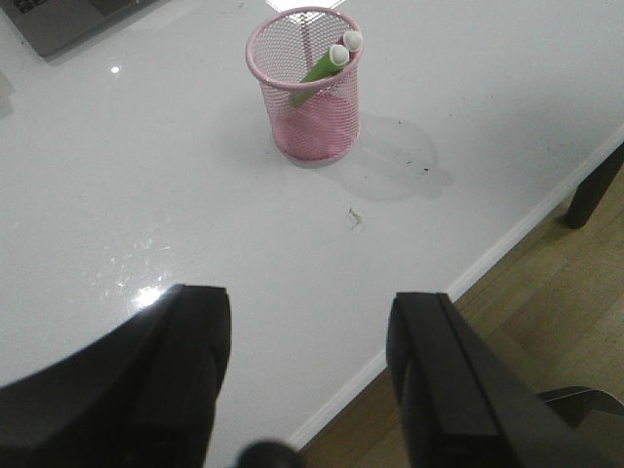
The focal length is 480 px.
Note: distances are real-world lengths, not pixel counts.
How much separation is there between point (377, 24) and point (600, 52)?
0.214m

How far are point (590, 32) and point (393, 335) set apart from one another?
477 millimetres

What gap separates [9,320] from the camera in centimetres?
38.5

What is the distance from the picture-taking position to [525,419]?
7.3 cm

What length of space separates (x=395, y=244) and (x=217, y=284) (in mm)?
144

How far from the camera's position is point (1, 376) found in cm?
36.2

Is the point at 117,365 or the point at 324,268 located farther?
the point at 324,268

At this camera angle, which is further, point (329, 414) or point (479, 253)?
point (479, 253)

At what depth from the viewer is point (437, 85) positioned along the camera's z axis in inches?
17.95

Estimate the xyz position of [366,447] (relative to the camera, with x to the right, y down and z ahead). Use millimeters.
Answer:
(113, 497, 1020)

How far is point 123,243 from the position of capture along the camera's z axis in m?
0.410

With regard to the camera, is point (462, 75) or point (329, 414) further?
point (462, 75)

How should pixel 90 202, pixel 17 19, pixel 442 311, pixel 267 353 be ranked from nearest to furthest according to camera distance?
pixel 442 311 < pixel 267 353 < pixel 90 202 < pixel 17 19

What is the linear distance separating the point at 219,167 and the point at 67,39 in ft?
0.880

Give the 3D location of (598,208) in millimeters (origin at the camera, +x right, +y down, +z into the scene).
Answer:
(721, -11, 1218)

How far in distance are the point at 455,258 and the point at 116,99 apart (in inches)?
14.68

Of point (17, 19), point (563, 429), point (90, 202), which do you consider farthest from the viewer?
point (17, 19)

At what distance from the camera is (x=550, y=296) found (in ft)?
3.695

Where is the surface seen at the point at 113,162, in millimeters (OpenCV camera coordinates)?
(-189, -48, 457)

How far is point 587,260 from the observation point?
1.158 m

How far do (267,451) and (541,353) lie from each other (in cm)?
93.6

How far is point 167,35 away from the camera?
0.542m

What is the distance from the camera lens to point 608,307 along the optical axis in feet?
3.601
